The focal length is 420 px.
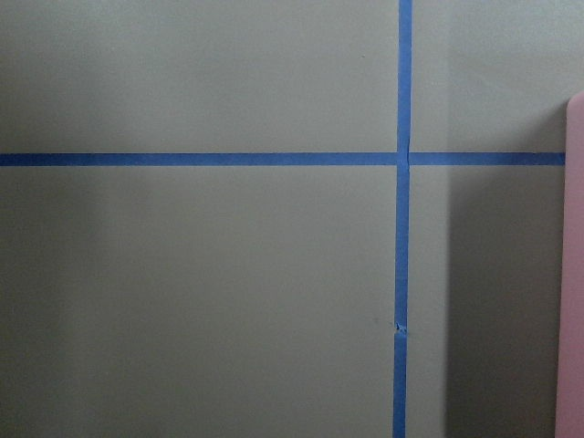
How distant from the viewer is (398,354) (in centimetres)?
33.8

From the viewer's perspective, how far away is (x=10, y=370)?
354 mm

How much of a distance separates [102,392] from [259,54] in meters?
0.303

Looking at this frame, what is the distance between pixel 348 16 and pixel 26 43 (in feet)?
0.840

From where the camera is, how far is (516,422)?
1.102 feet

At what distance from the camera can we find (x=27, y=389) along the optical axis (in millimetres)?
354

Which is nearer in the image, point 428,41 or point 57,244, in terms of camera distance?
point 428,41

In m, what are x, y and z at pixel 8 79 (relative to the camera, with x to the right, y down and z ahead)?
(-0.229, -0.114, 0.340)

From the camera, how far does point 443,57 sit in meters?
0.324

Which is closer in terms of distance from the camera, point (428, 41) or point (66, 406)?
point (428, 41)

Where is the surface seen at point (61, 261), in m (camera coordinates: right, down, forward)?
(-0.189, 0.033, 0.347)

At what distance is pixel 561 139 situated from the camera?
0.323 metres

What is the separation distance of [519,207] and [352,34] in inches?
7.30

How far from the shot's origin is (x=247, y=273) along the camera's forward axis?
34.1cm

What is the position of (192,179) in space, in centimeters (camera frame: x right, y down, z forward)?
(-8.0, -3.4, 33.9)

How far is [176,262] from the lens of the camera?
13.50 inches

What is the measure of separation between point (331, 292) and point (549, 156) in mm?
197

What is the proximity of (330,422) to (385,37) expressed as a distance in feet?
1.005

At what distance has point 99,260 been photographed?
346 mm

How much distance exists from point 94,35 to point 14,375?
0.288 meters
